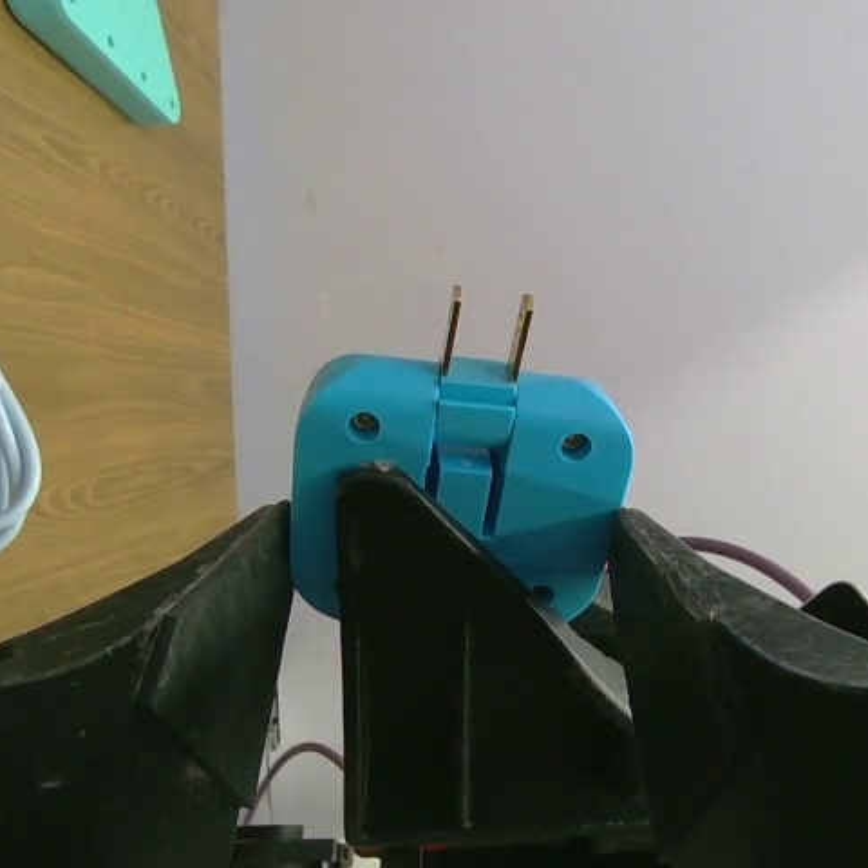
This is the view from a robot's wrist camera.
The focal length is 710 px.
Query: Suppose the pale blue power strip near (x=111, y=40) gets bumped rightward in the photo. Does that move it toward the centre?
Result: Yes.
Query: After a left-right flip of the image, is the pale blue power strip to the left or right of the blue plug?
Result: Right.
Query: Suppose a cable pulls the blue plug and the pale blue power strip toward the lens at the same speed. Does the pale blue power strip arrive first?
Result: No.
